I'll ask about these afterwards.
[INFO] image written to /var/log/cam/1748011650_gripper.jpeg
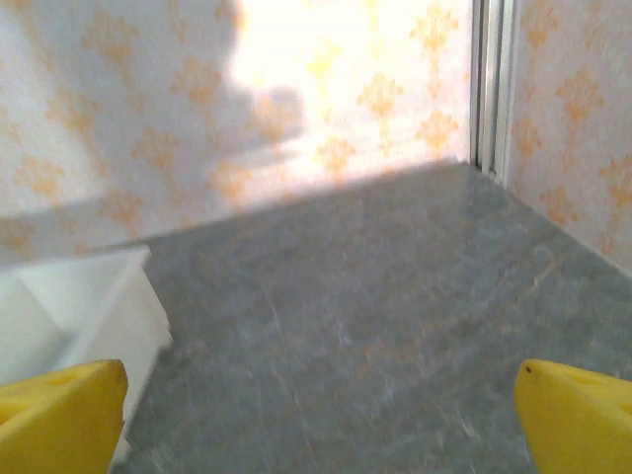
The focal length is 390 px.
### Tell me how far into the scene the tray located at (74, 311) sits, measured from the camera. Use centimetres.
32.3

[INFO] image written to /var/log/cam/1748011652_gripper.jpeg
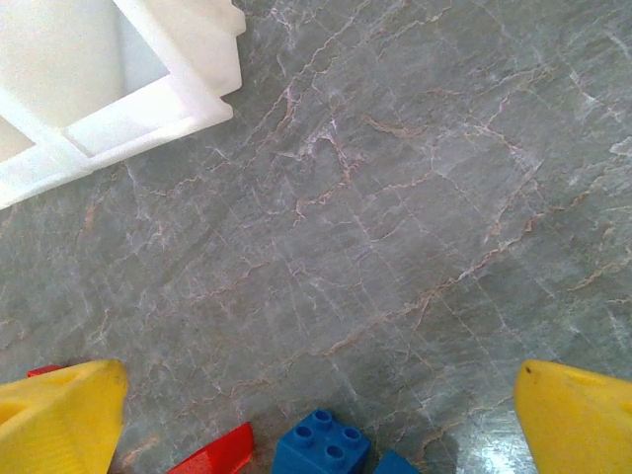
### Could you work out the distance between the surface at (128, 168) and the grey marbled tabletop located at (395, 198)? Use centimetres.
19.3

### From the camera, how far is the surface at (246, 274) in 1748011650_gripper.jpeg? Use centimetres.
38.6

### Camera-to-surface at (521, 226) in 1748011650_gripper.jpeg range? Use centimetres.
37.2

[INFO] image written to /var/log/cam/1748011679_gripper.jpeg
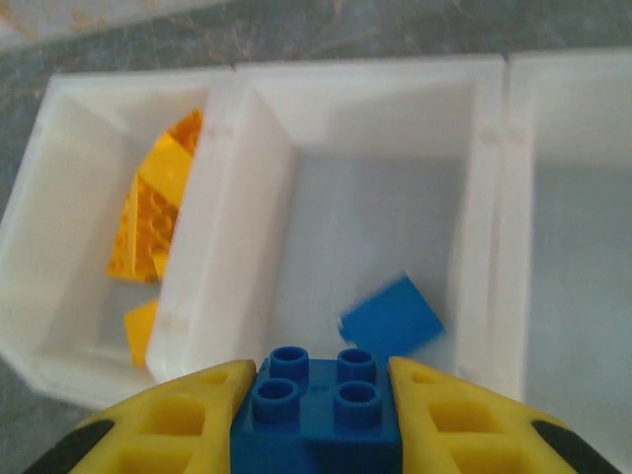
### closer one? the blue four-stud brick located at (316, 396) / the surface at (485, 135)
blue four-stud brick located at (316, 396)

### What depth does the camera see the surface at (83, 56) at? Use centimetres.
34.1

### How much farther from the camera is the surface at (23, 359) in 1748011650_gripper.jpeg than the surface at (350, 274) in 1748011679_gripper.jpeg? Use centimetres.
7.6

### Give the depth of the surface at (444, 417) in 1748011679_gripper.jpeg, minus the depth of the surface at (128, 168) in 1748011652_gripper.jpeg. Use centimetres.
-19.4

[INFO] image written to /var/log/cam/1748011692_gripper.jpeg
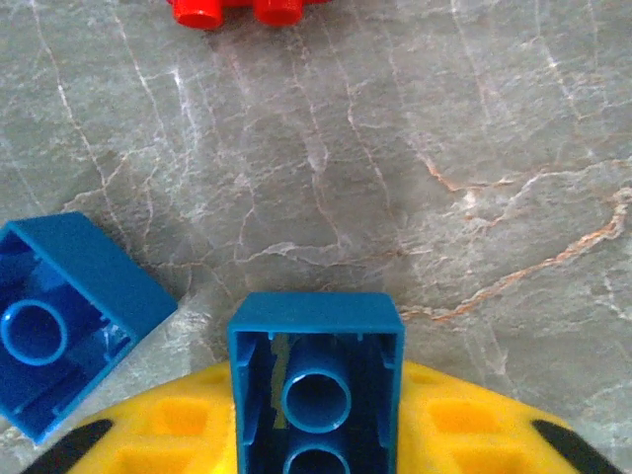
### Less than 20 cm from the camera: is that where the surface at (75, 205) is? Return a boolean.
true

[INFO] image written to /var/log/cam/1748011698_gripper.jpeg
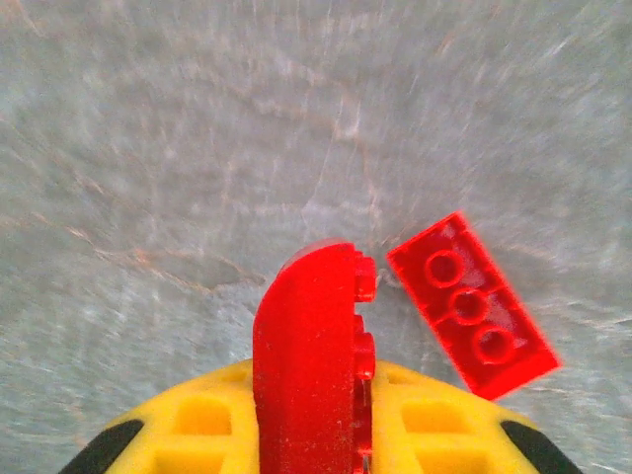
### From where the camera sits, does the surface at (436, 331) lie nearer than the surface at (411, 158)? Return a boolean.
true

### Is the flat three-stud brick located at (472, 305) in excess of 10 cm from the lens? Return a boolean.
true

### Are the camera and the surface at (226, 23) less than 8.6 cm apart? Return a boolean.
false

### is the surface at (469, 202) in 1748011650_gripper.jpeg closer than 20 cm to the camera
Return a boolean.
false

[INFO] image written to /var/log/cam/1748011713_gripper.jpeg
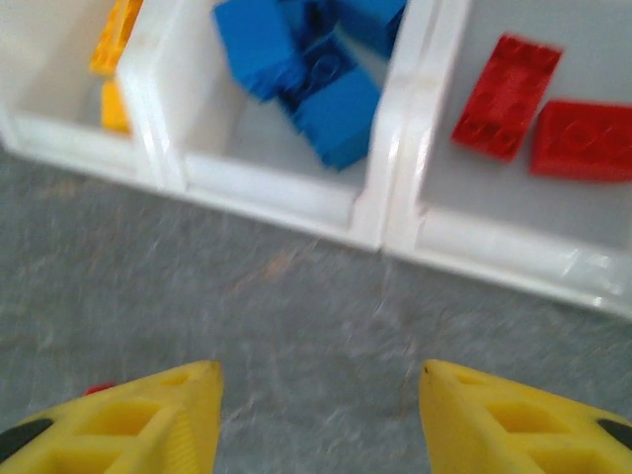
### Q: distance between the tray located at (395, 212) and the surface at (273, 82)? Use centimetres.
9.3

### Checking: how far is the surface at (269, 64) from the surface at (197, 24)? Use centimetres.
4.2

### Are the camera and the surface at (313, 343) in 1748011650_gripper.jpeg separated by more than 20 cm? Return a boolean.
true

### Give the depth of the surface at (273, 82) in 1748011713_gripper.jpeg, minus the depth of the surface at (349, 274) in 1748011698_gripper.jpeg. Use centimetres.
12.3

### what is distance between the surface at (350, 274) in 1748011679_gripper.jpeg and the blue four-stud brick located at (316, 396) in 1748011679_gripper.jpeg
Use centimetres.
14.5

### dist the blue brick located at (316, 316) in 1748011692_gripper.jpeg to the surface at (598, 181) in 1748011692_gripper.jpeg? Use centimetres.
6.9

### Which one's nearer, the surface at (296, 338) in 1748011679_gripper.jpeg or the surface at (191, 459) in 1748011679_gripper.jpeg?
surface at (191, 459) in 1748011679_gripper.jpeg

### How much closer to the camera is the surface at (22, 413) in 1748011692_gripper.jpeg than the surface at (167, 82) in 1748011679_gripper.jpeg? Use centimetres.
12.2

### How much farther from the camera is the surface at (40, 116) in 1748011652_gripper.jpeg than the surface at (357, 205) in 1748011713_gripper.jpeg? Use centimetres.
4.1

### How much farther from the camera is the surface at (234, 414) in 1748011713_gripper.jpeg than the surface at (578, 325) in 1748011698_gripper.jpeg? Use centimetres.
5.8

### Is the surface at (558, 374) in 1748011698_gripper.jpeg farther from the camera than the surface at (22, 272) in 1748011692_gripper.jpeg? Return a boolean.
true

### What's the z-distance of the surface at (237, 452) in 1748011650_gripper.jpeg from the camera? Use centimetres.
23.3

